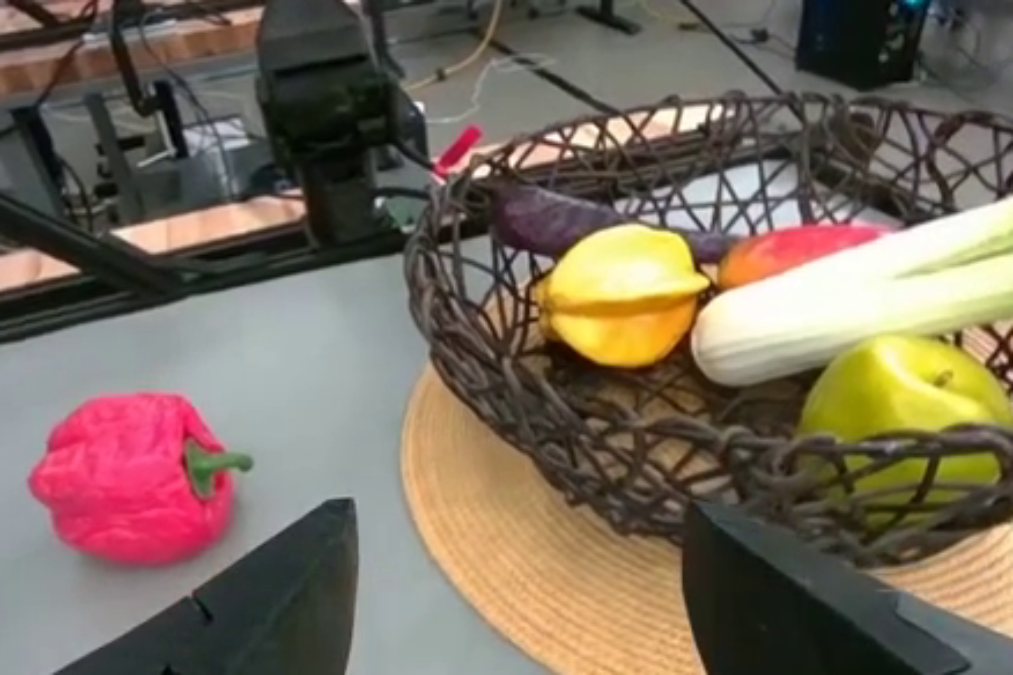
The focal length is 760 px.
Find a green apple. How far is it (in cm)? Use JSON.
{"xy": [898, 394], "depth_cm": 26.9}
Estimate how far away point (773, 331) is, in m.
0.333
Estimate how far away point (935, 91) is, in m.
2.890
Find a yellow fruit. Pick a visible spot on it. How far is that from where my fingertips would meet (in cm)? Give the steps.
Where the fingertips would meet: pixel (537, 536), depth ≈ 10.9 cm
Yellow fruit: pixel (620, 297), depth ≈ 36.4 cm
Forward = object depth − fingertip depth = 36.4 − 10.9 = 25.5 cm
Right of the fingertips ≈ 6.5 cm
Down from the fingertips ≈ -7.2 cm
Distance = √(forward² + right² + down²) = √(25.5² + 6.5² + (-7.2)²) = 27.3 cm
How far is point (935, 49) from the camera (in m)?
3.128
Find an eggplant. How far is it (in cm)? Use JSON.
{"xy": [540, 220], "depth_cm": 38.2}
